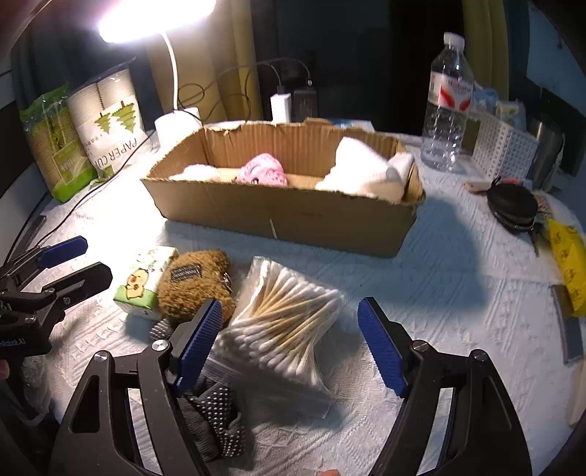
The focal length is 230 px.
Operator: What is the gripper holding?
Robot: Nothing that can be seen.
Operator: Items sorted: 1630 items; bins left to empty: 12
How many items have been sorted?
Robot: 1630 items
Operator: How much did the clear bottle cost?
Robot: I can't tell its price from the photo.
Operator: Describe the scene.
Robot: A table with a pale patterned covering holds an open cardboard box with pink and white items inside. In front of it are a clear plastic package, a brown bundle and a green and white packet, with black gripper fingers with blue tips in the foreground. A clear bottle, a lit lamp and various other items stand around the back and sides.
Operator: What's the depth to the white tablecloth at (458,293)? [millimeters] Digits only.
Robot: 153
